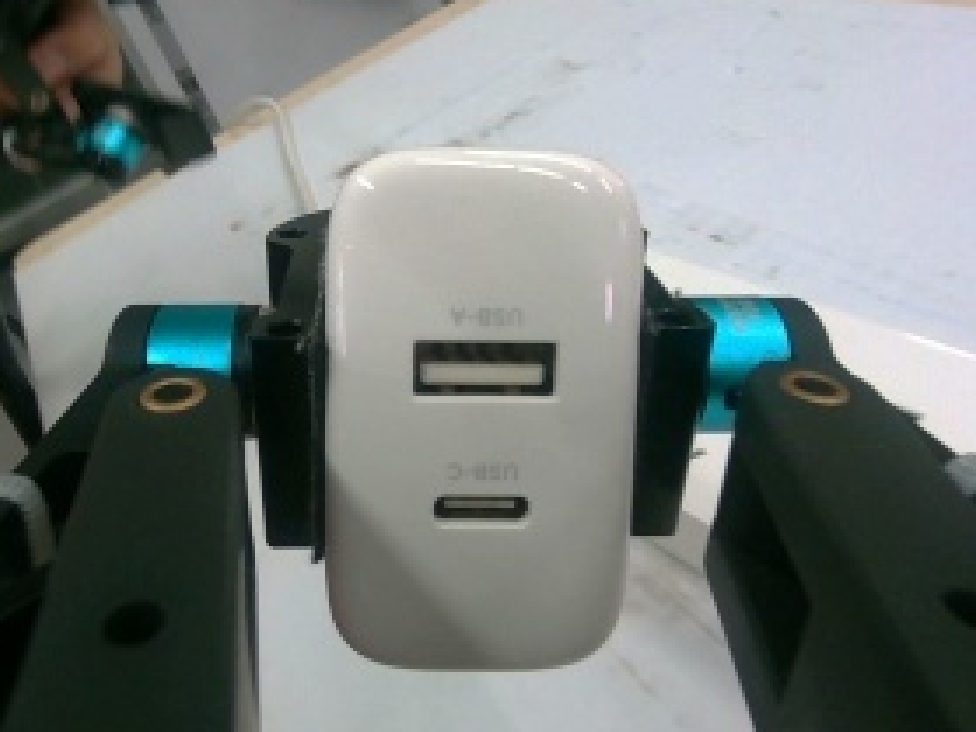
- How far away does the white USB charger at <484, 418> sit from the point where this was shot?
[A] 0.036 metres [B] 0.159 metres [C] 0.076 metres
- C
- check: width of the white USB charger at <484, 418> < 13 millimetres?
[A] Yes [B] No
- B
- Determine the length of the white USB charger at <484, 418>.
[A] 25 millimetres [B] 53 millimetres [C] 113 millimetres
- B
